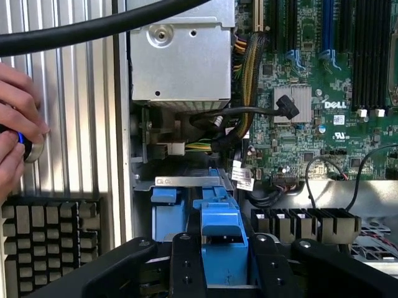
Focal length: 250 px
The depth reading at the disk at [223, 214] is 0.119 meters.
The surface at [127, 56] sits 0.154 meters from the camera.
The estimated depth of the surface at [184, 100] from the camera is 0.154 meters.
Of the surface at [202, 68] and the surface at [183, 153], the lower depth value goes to the surface at [202, 68].
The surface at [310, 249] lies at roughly 0.099 meters from the camera.
